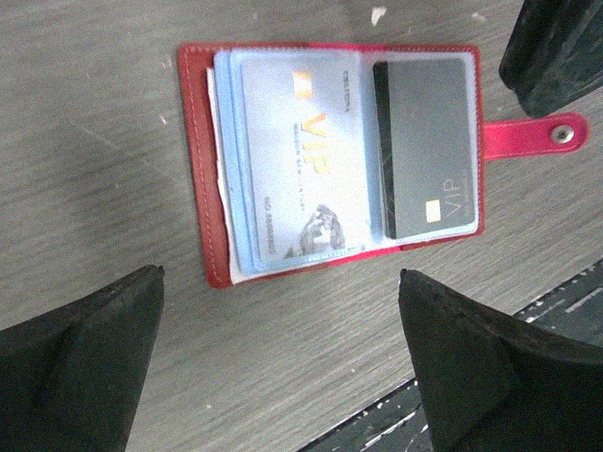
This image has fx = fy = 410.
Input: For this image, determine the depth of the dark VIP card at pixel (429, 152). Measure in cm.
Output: 21 centimeters.
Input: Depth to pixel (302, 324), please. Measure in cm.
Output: 20 centimeters.
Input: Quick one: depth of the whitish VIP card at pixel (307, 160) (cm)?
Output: 18 centimeters.
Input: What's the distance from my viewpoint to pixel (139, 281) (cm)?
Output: 13 centimeters.
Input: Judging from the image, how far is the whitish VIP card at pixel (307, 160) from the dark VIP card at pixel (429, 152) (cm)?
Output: 7 centimeters.
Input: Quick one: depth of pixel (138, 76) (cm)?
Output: 16 centimeters.
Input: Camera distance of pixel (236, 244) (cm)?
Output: 18 centimeters.
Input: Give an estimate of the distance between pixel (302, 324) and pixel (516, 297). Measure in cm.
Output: 15 centimeters.
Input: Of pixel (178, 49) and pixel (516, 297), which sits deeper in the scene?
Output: Pixel (516, 297).
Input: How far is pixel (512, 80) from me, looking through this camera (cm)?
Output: 14 centimeters.
